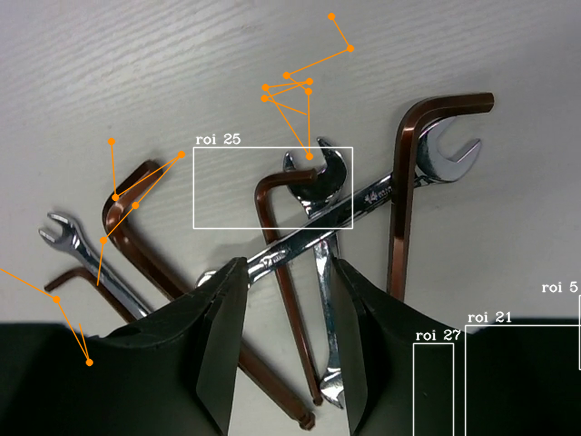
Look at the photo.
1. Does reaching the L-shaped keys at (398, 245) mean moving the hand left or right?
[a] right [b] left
a
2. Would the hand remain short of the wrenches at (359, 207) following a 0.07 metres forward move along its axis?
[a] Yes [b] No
b
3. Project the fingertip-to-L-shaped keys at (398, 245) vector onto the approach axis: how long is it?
0.018 metres.
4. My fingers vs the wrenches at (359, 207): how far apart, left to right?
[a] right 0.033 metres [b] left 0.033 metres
a
